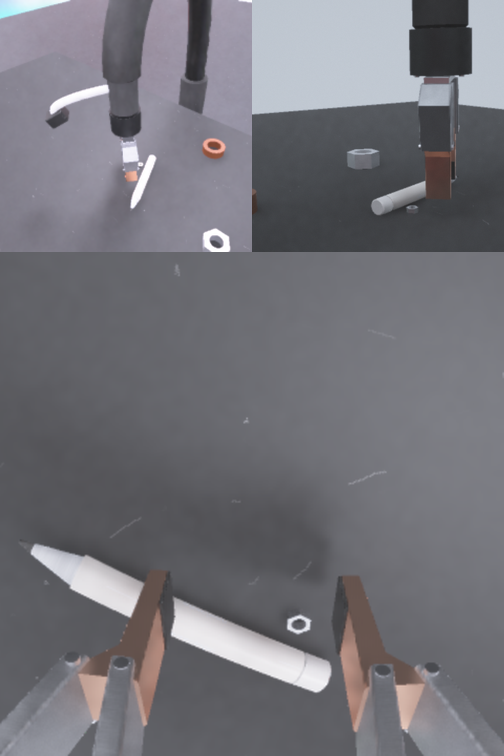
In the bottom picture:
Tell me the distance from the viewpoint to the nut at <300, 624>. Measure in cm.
21.0

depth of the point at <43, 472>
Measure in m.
0.181

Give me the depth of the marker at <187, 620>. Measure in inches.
7.7

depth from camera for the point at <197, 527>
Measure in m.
0.190

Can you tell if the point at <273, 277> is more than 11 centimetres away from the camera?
Yes.

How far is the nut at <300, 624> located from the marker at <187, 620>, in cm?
5.0

